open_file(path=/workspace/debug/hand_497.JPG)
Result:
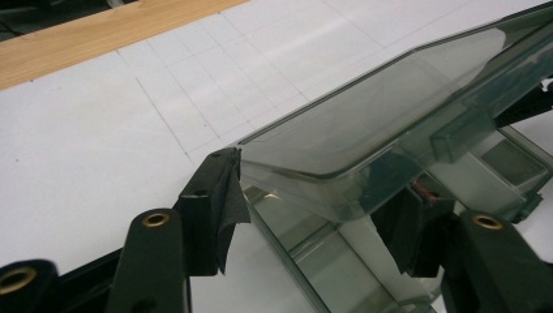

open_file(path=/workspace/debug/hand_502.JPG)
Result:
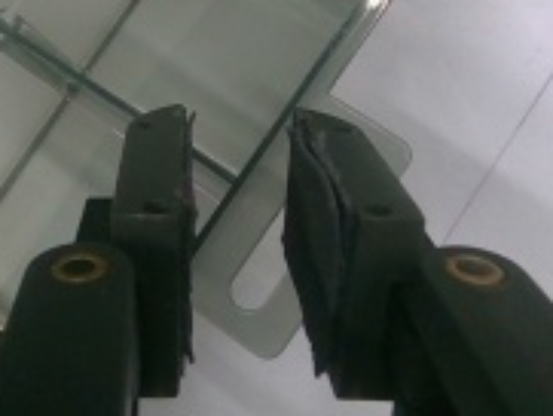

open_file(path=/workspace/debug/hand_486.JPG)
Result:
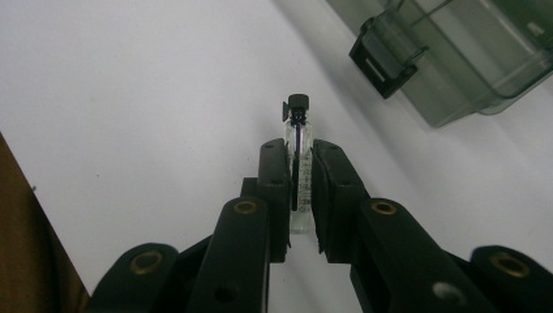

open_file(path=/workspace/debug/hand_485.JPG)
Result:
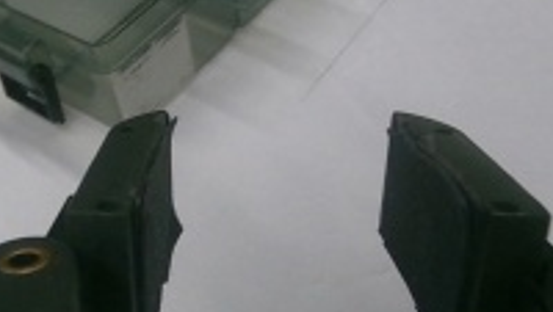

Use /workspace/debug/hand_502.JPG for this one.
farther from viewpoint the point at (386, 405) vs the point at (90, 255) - the point at (386, 405)
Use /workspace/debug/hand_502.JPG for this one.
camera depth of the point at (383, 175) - 85mm
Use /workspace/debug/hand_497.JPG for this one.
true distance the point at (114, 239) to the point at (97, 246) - 12mm
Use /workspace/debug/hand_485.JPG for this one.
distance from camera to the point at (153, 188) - 84mm
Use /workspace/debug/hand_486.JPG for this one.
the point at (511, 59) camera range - 130mm
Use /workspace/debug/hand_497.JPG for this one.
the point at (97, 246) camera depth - 201mm
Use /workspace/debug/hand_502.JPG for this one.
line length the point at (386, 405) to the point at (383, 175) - 73mm
